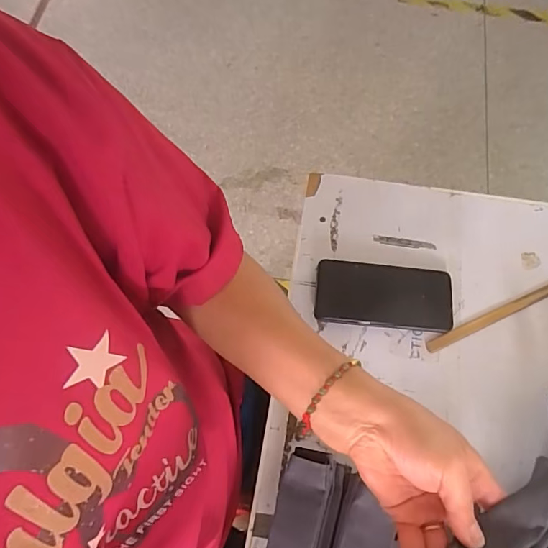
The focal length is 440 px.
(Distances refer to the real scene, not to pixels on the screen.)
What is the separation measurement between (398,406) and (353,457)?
0.160ft

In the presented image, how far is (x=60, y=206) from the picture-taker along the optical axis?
0.799 feet

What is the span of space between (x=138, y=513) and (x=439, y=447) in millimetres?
226

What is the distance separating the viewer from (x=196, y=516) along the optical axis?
388mm

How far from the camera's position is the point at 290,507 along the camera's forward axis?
1.402 feet

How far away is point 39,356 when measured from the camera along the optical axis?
235 mm

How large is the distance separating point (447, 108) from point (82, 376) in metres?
1.68

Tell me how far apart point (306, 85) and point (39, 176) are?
166.5cm

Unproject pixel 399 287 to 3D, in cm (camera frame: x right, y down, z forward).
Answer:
(15.4, 1.6, 52.8)

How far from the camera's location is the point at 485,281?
0.54m

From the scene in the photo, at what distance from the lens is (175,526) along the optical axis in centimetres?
37.2

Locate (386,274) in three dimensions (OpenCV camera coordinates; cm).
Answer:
(14.0, 0.1, 53.8)

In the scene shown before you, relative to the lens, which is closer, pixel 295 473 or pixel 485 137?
pixel 295 473

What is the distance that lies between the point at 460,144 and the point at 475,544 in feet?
4.96

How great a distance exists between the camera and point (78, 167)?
0.798 feet

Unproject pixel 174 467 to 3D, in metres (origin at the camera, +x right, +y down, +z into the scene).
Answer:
(-0.074, 0.146, 0.337)

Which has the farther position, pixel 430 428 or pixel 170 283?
pixel 170 283

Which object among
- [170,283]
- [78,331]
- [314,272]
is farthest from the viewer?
[314,272]

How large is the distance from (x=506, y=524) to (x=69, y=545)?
0.28 m

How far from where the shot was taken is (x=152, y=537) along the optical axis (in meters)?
0.36

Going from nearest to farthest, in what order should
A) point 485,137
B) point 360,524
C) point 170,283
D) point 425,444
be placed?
point 425,444 → point 170,283 → point 360,524 → point 485,137

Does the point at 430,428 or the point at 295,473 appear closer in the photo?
the point at 430,428

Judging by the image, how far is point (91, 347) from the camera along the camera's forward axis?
255 millimetres
